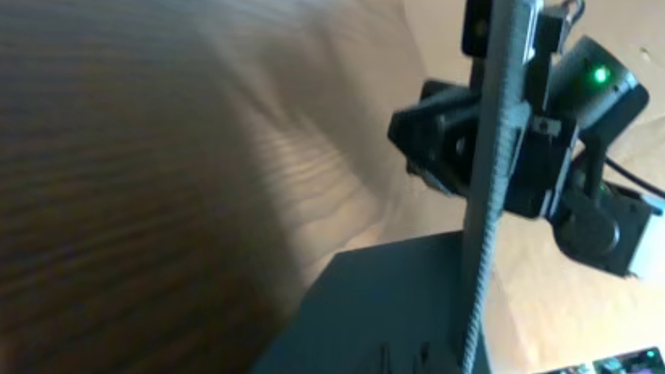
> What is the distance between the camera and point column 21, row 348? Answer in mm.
170
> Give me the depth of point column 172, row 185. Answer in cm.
25
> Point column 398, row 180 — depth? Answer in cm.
58
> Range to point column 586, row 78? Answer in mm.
346
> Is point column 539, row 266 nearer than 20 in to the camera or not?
nope
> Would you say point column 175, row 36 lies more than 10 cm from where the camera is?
yep
